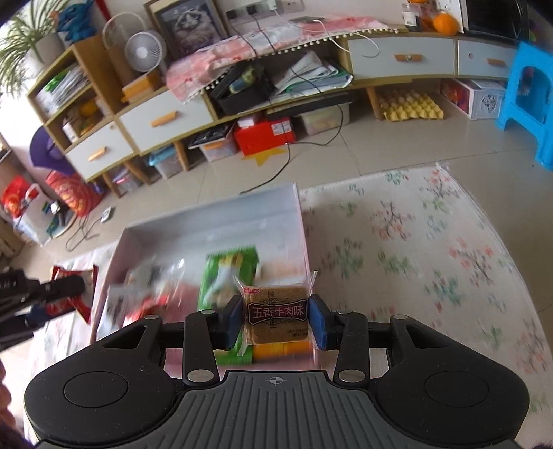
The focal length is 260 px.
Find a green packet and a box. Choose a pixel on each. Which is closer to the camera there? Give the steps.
Green packet: at (217, 287), depth ≈ 21.8 cm
Box: at (268, 134), depth ≈ 93.5 cm
Comparison: 21.8 < 93.5
Closer to the camera: green packet
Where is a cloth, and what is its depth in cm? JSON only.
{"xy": [196, 70], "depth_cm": 72.0}
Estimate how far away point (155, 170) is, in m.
1.11
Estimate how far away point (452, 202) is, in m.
0.25
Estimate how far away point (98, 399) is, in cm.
4.0
